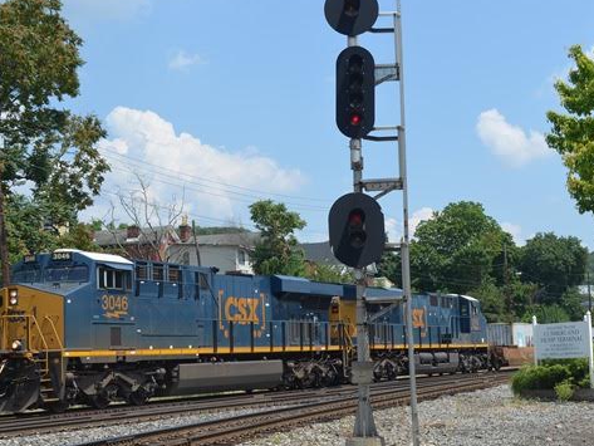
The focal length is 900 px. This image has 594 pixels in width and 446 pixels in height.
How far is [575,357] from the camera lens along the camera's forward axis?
2381 centimetres

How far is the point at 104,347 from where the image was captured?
22.3 m

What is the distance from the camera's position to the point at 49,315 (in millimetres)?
21377

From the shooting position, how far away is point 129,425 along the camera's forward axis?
1813 cm

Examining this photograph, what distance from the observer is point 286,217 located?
77.9 m

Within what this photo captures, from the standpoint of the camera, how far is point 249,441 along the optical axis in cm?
1506

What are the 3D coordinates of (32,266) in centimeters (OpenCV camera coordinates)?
(-683, 113, 2330)

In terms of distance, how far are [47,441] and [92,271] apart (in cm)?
735

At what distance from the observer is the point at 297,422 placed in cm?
1794

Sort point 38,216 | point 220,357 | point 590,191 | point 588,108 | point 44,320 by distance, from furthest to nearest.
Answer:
point 38,216 → point 220,357 → point 44,320 → point 588,108 → point 590,191

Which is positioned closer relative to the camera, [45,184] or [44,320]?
[44,320]

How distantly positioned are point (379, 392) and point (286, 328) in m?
5.11

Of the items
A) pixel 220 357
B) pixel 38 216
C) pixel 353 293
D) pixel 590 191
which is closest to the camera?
pixel 590 191

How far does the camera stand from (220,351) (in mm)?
27110

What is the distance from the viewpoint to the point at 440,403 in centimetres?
2352

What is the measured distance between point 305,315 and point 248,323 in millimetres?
3560

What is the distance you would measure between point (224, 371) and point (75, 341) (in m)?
6.28

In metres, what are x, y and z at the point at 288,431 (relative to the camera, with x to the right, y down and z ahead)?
(-0.16, 3.85, 16.61)

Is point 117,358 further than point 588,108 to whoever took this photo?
Yes

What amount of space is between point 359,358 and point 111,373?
11979 millimetres

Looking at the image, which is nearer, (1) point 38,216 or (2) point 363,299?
(2) point 363,299

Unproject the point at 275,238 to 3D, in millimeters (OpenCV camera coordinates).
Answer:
(-1843, 1305, 77771)

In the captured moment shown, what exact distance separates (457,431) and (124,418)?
698 centimetres
